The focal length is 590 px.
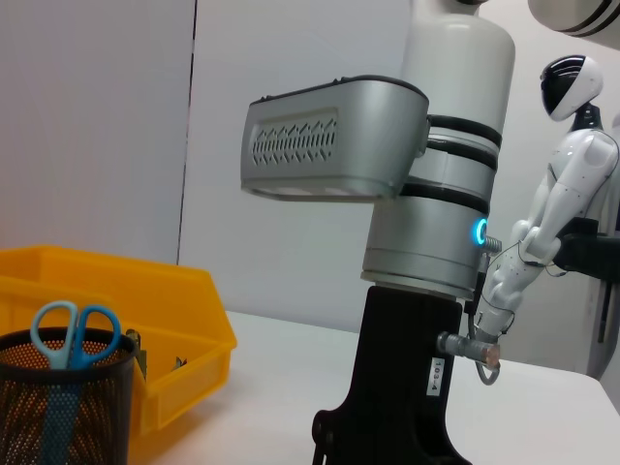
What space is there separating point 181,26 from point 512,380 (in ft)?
2.079

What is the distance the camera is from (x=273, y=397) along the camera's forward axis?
560mm

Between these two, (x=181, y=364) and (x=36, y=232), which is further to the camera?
(x=36, y=232)

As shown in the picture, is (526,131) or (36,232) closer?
(36,232)

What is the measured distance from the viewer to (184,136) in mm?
877

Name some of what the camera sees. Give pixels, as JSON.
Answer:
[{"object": "black mesh pen holder", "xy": [73, 412]}]

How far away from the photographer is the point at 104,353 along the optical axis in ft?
1.184

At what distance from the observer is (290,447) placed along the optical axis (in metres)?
0.464

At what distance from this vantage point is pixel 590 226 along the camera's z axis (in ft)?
6.078

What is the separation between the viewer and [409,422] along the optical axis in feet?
1.042

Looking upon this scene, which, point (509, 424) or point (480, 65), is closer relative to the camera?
point (480, 65)

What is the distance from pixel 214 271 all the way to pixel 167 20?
0.358 m

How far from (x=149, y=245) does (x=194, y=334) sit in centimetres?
34.4

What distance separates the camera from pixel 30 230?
61.0cm

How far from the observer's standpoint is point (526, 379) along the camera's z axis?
2.250ft

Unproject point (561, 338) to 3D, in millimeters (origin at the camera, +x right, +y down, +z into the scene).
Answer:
(1044, 422, 2412)

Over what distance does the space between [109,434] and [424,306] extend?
18.5 cm

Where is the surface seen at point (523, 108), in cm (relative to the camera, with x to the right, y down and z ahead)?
(86.8, -50.0, 234.7)
